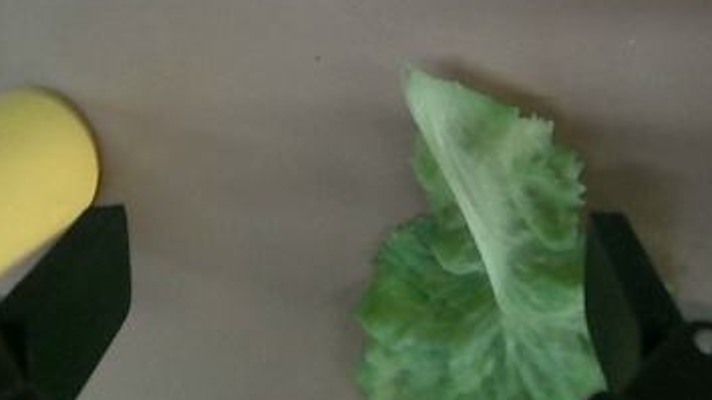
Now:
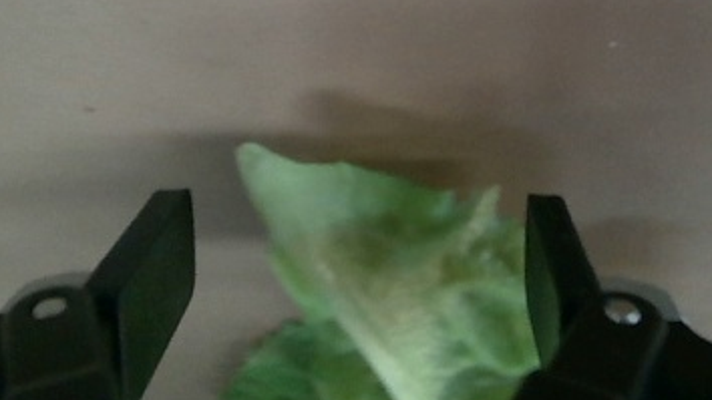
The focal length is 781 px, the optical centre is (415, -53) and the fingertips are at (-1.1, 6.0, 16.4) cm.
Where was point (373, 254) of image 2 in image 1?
[469, 140]
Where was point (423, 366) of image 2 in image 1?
[497, 228]
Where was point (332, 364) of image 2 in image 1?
[445, 236]
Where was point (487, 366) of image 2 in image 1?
[540, 241]
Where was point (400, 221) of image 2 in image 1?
[487, 124]
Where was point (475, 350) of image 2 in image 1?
[531, 227]
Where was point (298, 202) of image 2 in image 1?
[430, 103]
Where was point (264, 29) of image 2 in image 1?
[422, 13]
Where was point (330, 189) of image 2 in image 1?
[448, 98]
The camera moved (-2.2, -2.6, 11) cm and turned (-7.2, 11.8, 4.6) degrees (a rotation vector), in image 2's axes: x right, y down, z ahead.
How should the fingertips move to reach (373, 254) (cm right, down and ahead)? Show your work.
Match in image 1: (469, 140)
Lens distortion: small
With the camera's turn undone = (469, 140) rotated by (7.2, -11.8, -4.6) degrees = (319, 41)
Parallax in y = 41 - 254 = -213 px
Pixels from centre = 41 - (-53) = 94 px
Depth = (focal length * move down - pixels from centre * move ahead) / parallax = (781 * (-2.6) - 94 * 11) / (-213) = (-2030.6 - 1034) / (-213) = -3064.6 / (-213) = 14.4 cm
Right of the camera = (x - centre x) * depth / focal length = (373 - 415) * 14.4 / 781 = -0.8 cm
Down from the camera = (y - centre y) * depth / focal length = (254 - (-53)) * 14.4 / 781 = 5.7 cm
Offset = (right, down, depth) - fingertips = (-0.8, 5.7, 14.4) - (-1.1, 6.0, 16.4) = (0.3, -0.3, -2.0) cm
Would closing now pinch that exact spot? yes
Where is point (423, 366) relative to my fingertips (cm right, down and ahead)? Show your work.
Match in image 1: (497, 228)
Lens distortion: small
With the camera's turn undone = (497, 228) rotated by (7.2, -11.8, -4.6) degrees = (353, 120)
Parallax in y = 120 - 366 = -246 px
Pixels from centre = 120 - (-53) = 173 px
Depth = (focal length * move down - pixels from centre * move ahead) / parallax = (781 * (-2.6) - 173 * 11) / (-246) = (-2030.6 - 1903) / (-246) = -3933.6 / (-246) = 16.0 cm
Right of the camera = (x - centre x) * depth / focal length = (423 - 415) * 16.0 / 781 = 0.2 cm
Down from the camera = (y - centre y) * depth / focal length = (366 - (-53)) * 16.0 / 781 = 8.6 cm
Offset = (right, down, depth) - fingertips = (0.2, 8.6, 16.0) - (-1.1, 6.0, 16.4) = (1.3, 2.6, -0.4) cm
Would closing now pinch that exact spot? no
